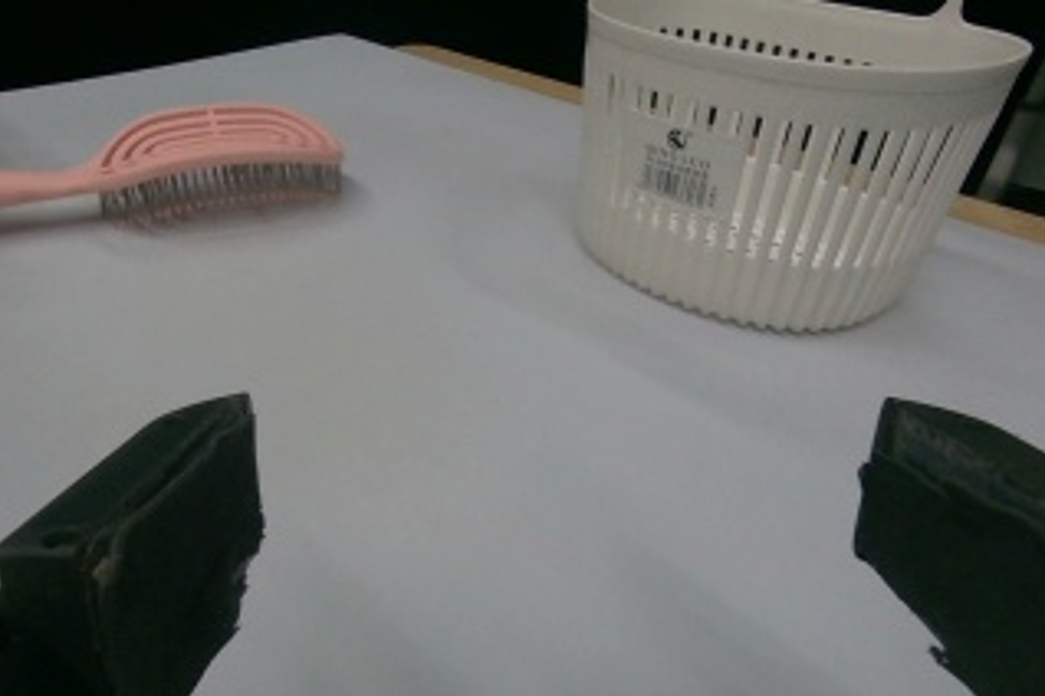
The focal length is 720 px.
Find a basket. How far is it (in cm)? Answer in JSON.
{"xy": [790, 155], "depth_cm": 23.6}
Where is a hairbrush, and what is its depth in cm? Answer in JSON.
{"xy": [77, 178], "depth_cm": 32.8}
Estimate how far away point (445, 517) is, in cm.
20.5
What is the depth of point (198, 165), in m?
0.336
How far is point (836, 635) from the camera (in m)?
0.177
